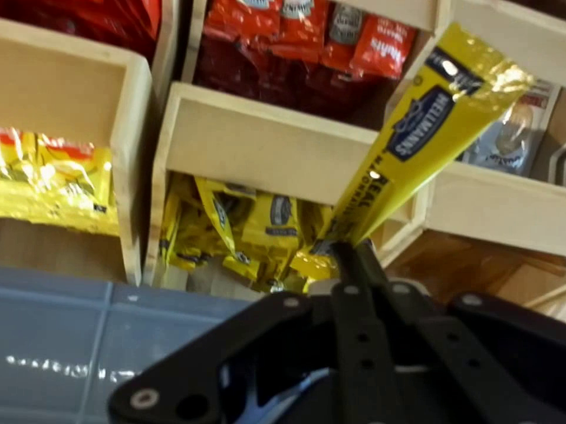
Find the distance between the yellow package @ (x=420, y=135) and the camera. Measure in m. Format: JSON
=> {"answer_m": 0.126}
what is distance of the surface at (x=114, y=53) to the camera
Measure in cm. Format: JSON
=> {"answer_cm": 20.9}
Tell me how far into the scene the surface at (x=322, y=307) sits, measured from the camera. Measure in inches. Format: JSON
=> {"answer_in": 5.0}
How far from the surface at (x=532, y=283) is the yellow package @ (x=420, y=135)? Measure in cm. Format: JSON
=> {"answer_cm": 31.7}
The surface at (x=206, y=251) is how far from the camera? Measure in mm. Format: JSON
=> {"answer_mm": 305}
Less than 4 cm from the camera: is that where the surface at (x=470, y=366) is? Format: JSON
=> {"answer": false}
